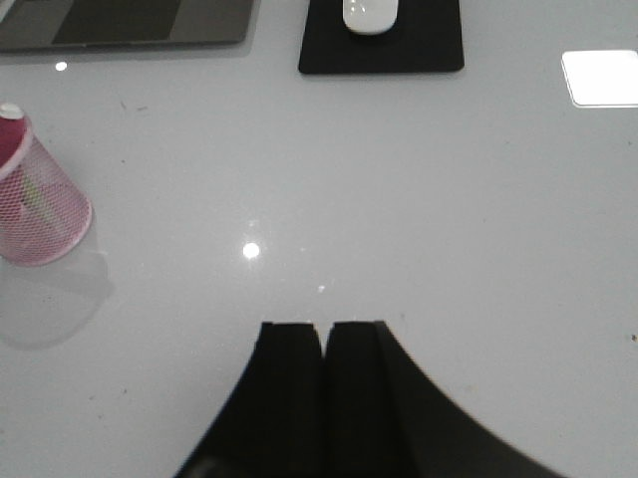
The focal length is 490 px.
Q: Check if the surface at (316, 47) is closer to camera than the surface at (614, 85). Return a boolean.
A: False
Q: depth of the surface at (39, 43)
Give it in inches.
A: Its depth is about 22.0 in.
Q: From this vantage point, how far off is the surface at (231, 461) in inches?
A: The surface at (231, 461) sits about 2.8 in away.
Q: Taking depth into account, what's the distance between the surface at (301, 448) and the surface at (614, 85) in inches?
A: Roughly 19.3 in in a straight line.
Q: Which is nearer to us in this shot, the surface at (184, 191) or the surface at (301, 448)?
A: Looks like the surface at (301, 448).
